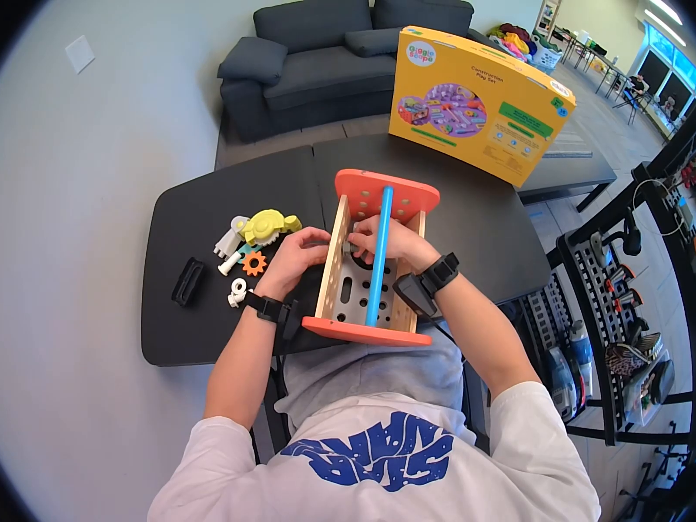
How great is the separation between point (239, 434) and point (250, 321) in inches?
6.77

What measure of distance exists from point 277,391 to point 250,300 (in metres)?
0.330

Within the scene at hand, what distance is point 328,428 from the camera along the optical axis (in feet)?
1.165

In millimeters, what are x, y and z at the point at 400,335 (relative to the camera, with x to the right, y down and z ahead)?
(69, 98, 337)

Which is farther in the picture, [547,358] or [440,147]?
[547,358]

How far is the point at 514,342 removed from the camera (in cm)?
30.0

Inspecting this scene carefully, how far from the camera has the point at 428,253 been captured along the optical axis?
366 mm

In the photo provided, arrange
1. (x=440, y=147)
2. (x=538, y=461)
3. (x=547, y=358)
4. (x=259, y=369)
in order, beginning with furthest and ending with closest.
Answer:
(x=547, y=358), (x=440, y=147), (x=259, y=369), (x=538, y=461)

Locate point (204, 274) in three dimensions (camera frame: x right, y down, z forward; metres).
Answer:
(-0.305, 0.027, 0.508)

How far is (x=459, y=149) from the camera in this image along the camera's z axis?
60.4 centimetres

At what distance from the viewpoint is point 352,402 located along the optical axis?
393mm

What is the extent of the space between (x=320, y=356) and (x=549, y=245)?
146.2cm

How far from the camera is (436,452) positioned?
23.5 centimetres

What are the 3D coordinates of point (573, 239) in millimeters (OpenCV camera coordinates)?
(813, -81, 706)

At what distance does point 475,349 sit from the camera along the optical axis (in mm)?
332

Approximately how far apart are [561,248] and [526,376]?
2.384 ft

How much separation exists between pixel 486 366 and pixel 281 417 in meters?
0.507

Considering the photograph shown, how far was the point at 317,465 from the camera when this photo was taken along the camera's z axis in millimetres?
225

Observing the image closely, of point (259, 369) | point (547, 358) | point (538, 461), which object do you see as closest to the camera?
point (538, 461)

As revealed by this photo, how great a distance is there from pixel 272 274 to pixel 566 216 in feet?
6.176

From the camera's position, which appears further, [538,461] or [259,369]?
[259,369]

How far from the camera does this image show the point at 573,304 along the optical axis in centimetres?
100.3

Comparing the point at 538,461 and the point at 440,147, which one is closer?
the point at 538,461
